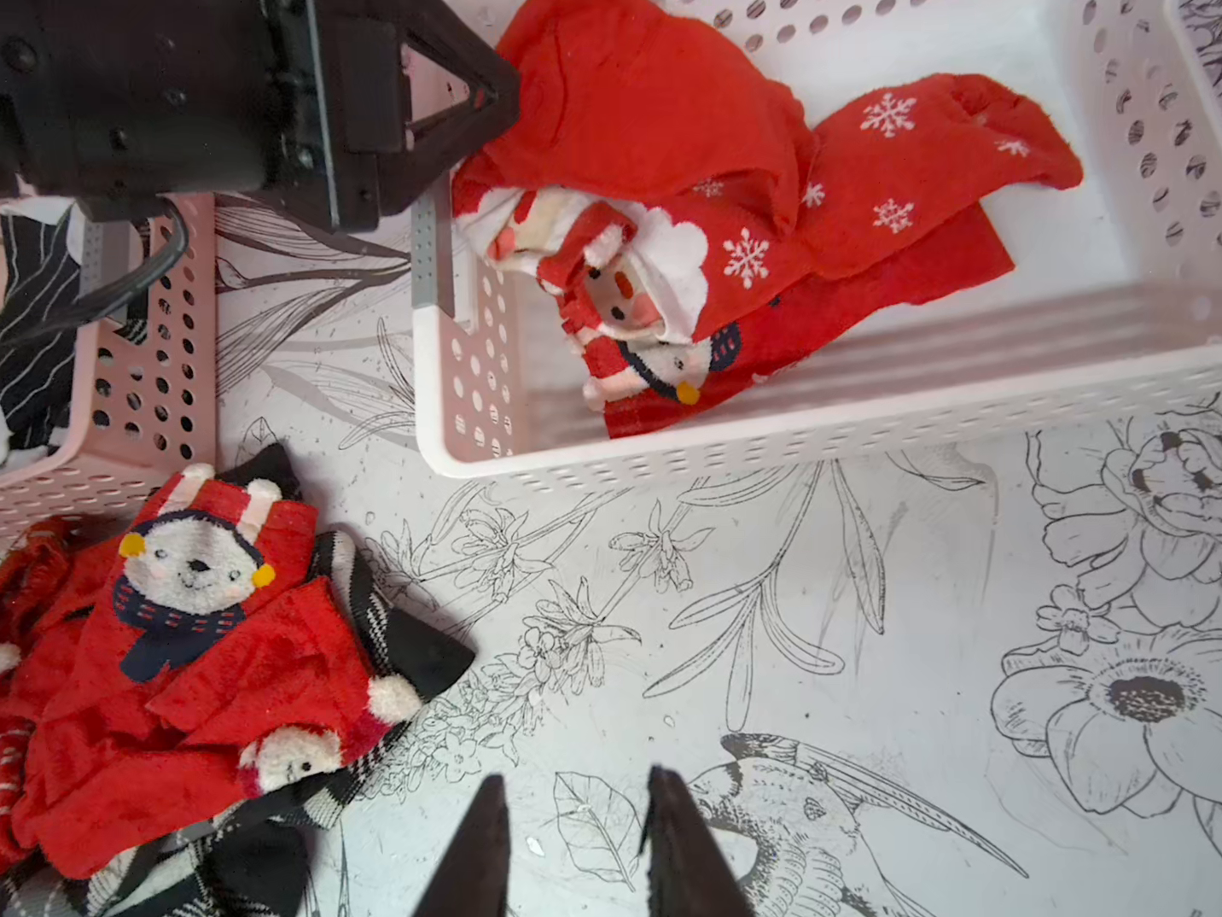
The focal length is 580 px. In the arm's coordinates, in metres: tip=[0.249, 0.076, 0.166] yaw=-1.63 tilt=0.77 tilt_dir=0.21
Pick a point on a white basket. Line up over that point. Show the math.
White basket: at (1186, 271)
Spot straight below the gripper: (674, 715)
Offset right in the image ~ 0.198 m
Offset up in the image ~ 0.151 m
Image right, in the arm's axes = (cos(yaw), sin(yaw)) = (cos(-1.63), sin(-1.63)) = (-0.059, -0.998)
Image up, in the arm's axes = (-sin(yaw), cos(yaw)) = (0.998, -0.059)
Move = offset right * image right + offset up * image up = 0.198 * (-0.059, -0.998) + 0.151 * (0.998, -0.059) = (0.139, -0.207) m
Target = tip + move = (0.249, 0.076) + (0.139, -0.207) = (0.388, -0.131) m
Length of the move = sqrt(0.139**2 + (-0.207)**2) = 0.249 m
Already lined up (within 0.02 m)? 0.249 >= 0.02, so no
